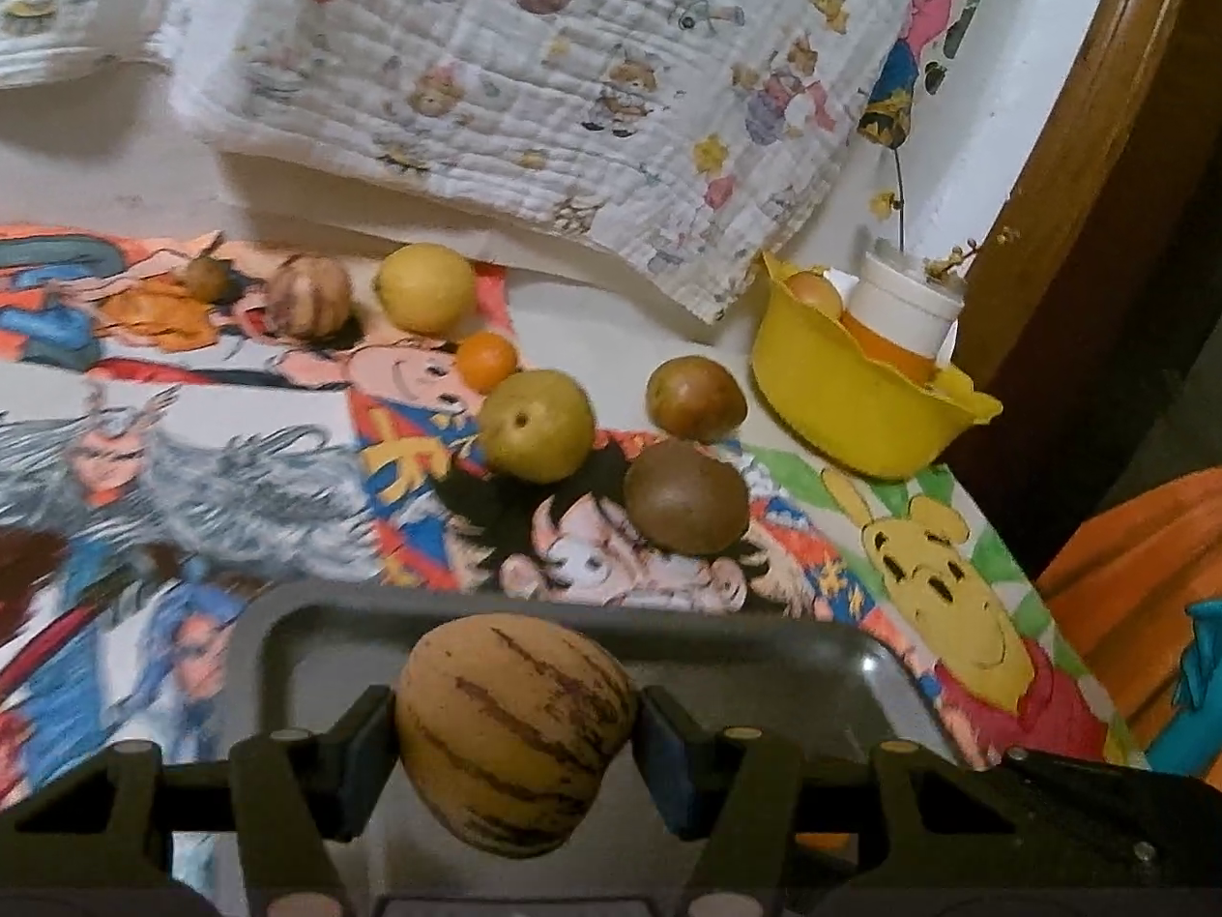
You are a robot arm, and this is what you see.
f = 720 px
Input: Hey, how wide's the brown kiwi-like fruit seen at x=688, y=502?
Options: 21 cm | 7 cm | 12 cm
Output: 7 cm
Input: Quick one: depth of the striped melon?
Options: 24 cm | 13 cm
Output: 13 cm
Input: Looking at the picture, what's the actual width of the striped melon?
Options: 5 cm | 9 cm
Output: 5 cm
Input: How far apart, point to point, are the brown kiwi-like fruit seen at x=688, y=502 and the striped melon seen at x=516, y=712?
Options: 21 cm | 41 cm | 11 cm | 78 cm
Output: 21 cm
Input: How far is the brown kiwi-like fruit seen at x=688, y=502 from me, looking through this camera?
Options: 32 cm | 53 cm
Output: 32 cm
